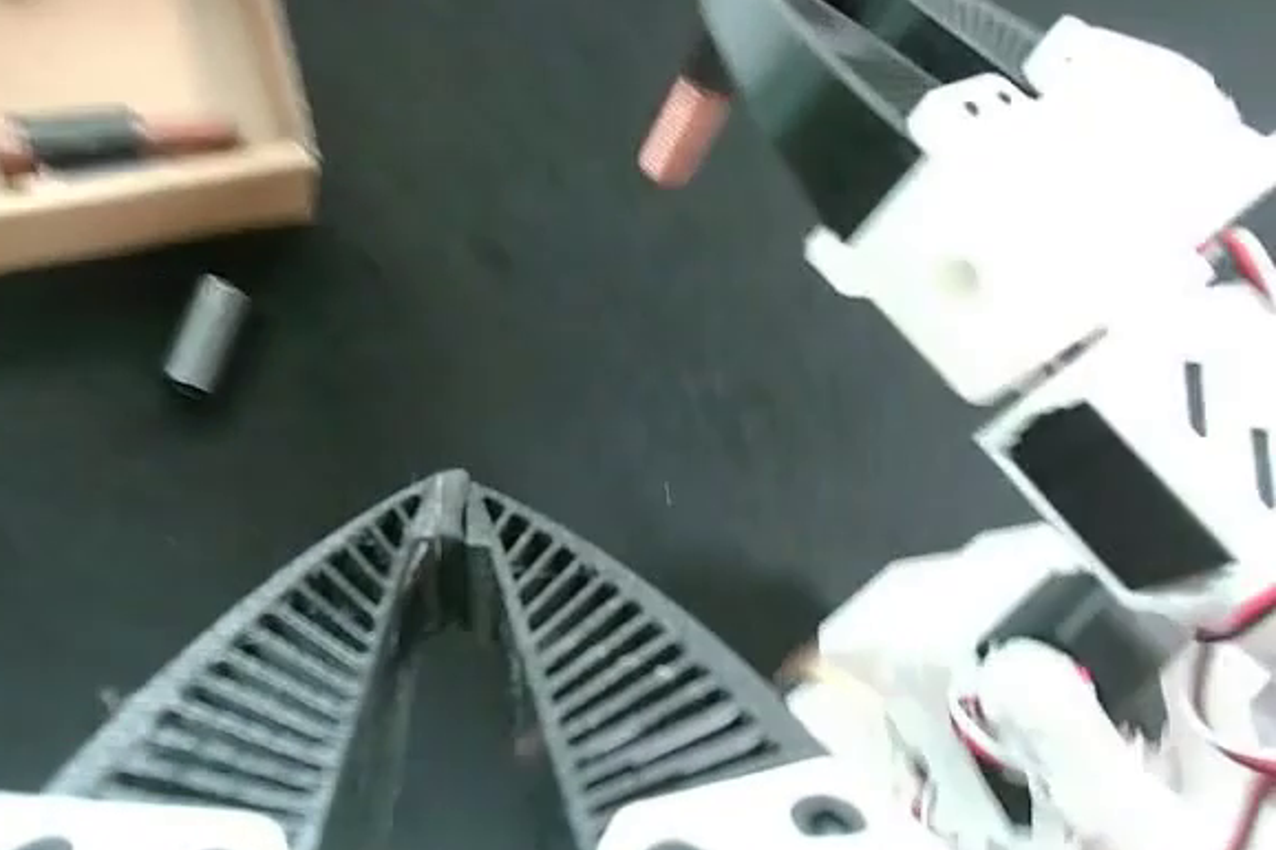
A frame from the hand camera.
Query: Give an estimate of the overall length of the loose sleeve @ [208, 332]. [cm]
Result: 3.9
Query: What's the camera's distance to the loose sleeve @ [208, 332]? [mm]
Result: 316
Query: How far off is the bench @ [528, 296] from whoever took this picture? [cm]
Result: 34.8
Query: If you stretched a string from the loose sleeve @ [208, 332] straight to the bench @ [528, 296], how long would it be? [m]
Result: 0.106
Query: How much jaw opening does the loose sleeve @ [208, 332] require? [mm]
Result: 17
